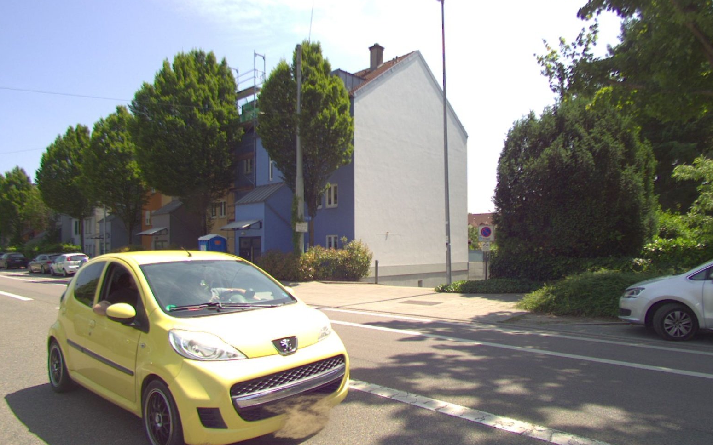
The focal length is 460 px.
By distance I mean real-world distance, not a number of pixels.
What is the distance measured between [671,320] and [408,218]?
65.0ft

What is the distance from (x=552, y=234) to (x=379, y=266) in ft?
37.8

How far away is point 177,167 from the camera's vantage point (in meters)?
27.1

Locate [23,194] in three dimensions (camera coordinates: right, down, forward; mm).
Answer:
(-39288, -3139, 55242)

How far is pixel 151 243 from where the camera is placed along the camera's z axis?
132 ft

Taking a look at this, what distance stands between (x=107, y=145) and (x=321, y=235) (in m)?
20.1

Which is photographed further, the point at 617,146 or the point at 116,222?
the point at 116,222

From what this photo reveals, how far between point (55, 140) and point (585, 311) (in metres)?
47.3

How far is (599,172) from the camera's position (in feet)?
46.6

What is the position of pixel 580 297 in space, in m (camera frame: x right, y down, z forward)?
(5.26, 1.72, 10.60)

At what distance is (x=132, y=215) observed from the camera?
3671 centimetres

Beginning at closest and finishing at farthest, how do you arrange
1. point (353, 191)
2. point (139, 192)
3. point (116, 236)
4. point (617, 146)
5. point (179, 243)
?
point (617, 146)
point (353, 191)
point (179, 243)
point (139, 192)
point (116, 236)

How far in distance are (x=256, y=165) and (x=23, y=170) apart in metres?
45.0

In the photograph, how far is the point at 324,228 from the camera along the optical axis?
83.0ft

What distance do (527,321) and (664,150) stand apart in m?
19.4

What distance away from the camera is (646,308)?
7.85 metres

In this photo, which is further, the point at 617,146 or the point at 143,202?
the point at 143,202

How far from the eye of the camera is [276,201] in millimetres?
25481

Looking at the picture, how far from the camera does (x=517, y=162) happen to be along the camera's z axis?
1598 cm

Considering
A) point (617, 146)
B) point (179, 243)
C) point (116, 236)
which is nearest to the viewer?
point (617, 146)

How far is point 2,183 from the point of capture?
6294 centimetres

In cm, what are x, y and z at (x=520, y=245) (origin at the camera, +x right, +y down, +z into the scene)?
(573, 79, 1586)

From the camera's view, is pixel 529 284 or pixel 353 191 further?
pixel 353 191
